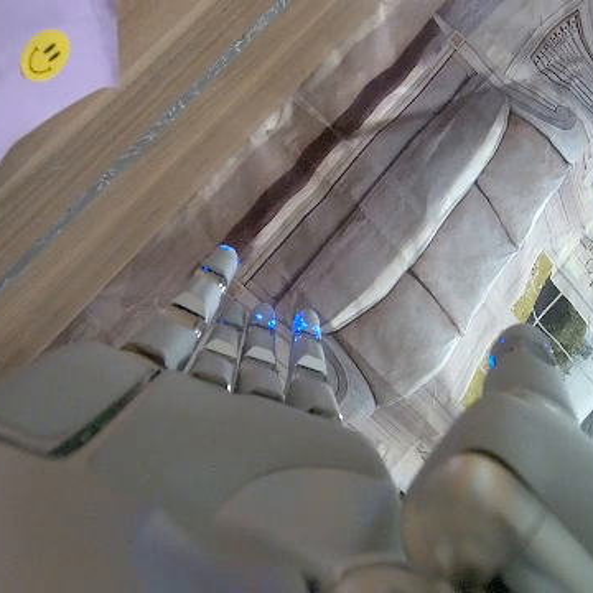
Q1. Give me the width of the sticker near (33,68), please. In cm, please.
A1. The sticker near (33,68): about 1.9 cm.

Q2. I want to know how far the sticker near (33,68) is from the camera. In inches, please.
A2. It's 6.3 in away.

